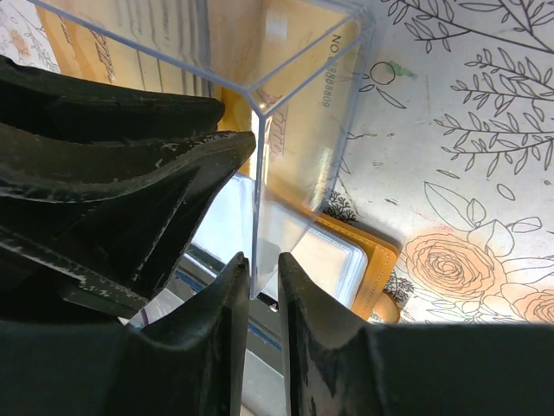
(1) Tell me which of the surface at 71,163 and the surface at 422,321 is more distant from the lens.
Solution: Between the surface at 71,163 and the surface at 422,321, the greater distance from the camera belongs to the surface at 422,321.
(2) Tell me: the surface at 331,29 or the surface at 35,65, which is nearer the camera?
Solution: In the comparison between the surface at 331,29 and the surface at 35,65, the closer to the camera is the surface at 331,29.
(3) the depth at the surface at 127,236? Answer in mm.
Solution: Measured from the camera, the surface at 127,236 is 124 mm away.
